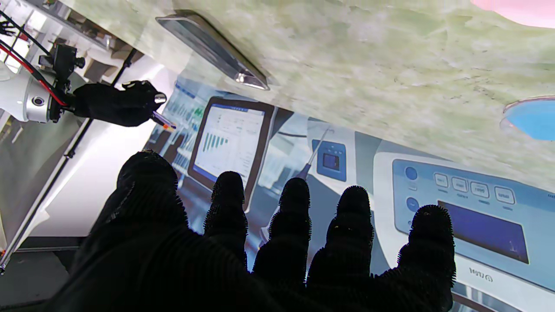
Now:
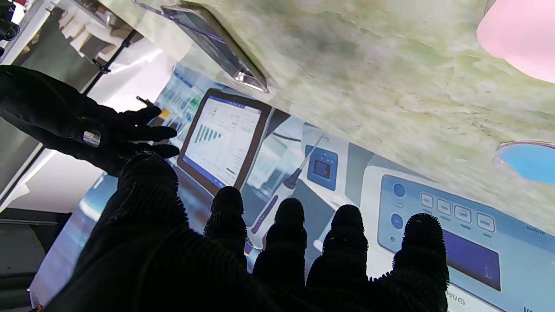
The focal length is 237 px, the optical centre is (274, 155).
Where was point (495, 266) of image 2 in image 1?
[520, 239]
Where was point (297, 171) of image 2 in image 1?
[306, 166]
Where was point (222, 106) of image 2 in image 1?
[225, 113]
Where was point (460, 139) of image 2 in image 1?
[464, 107]
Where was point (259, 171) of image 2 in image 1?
[268, 171]
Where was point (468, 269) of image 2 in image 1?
[492, 245]
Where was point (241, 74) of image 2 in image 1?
[241, 75]
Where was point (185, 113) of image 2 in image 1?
[190, 123]
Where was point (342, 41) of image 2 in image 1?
[333, 24]
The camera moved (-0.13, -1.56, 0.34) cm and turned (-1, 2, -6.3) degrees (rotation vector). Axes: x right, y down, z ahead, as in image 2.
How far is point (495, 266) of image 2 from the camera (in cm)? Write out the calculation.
In image 1: (520, 239)
Lens distortion: small
Corrected for the turn = (520, 239) rotated by (1, -2, 6.3) degrees = (492, 257)
Shift in y = 257 - 266 = -9 px, too small to triangulate
Depth by eye ~ 43.5 cm
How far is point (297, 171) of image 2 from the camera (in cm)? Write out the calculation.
In image 1: (306, 166)
Lens distortion: small
Corrected for the turn = (306, 166) rotated by (1, -2, 6.3) degrees = (296, 165)
Shift in y = 165 - 171 = -6 px, too small to triangulate
Depth by eye ~ 68.2 cm
